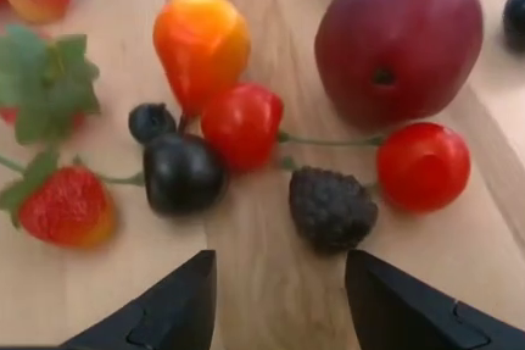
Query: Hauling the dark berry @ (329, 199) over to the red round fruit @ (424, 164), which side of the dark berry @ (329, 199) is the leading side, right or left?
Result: Right.
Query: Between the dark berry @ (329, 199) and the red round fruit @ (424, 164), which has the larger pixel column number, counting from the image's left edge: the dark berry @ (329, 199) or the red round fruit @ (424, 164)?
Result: The red round fruit.
